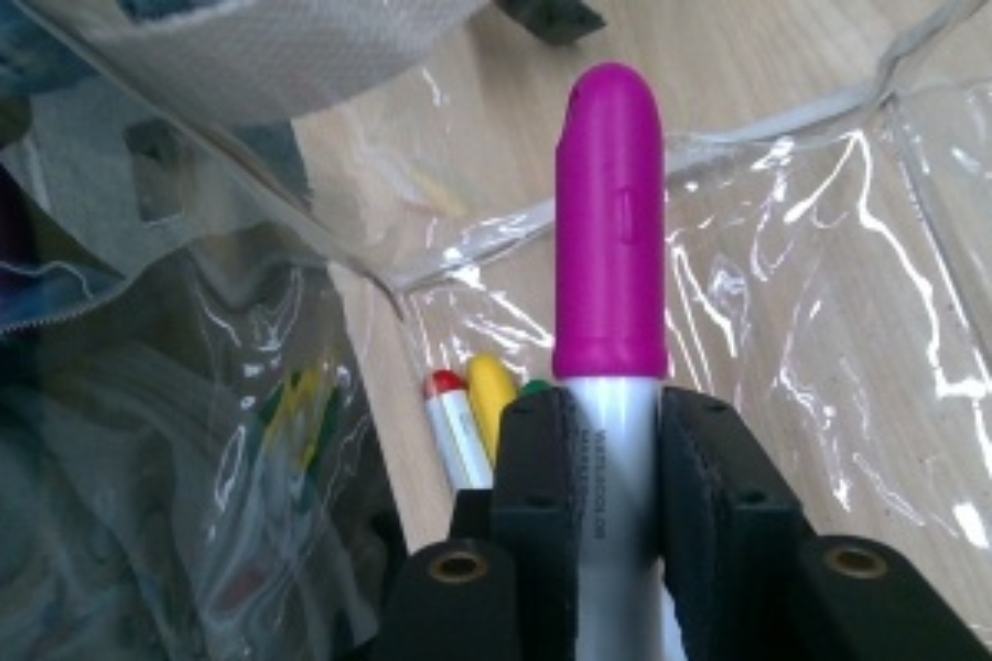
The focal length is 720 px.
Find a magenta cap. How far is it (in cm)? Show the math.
Position in the image: (613, 140)
Endpoints: (557, 221), (662, 221)
Size in pixels = 662 - 557 = 105 px
True size: about 1.8 cm
Depth = focal length * true size / size in pixels = 720 * 1.8 / 105 = 12.3 cm
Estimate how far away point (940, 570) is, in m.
0.241
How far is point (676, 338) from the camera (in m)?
0.262
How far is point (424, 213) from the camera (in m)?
0.278
